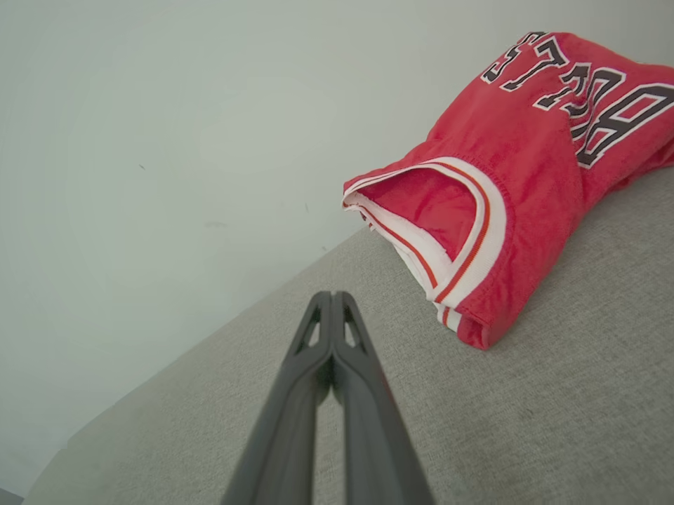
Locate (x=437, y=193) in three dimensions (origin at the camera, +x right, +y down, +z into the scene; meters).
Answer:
(0.072, -0.042, 0.254)

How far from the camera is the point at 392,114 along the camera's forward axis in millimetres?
614

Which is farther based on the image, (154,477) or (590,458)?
(154,477)

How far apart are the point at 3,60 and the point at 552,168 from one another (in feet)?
2.628

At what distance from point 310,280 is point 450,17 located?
47.8 cm

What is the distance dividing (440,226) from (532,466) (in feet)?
0.482

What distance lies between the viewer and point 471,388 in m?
0.178

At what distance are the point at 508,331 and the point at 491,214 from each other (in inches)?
2.63

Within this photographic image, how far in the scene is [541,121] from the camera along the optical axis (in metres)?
0.230

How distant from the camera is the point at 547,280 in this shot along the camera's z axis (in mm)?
203

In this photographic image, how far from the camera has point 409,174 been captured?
0.884ft

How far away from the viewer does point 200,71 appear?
1.896 ft

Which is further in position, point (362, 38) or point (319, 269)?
point (362, 38)

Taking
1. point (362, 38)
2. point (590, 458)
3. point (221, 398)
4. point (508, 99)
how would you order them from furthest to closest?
point (362, 38), point (221, 398), point (508, 99), point (590, 458)

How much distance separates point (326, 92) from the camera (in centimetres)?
59.6

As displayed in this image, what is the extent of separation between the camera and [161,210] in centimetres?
66.9

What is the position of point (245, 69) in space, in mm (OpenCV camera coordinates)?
(-149, -295, 579)
